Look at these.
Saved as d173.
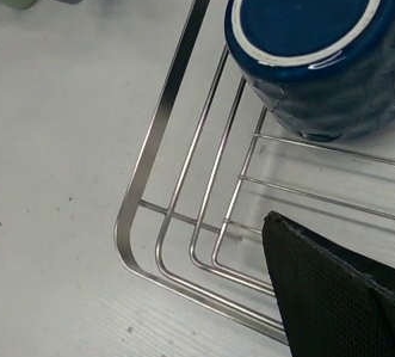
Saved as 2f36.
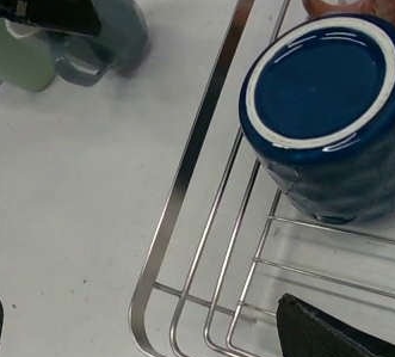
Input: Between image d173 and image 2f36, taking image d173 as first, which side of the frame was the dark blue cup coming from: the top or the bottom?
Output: the top
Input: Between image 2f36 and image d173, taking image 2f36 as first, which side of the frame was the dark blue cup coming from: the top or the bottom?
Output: the bottom
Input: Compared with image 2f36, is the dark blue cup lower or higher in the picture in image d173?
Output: higher
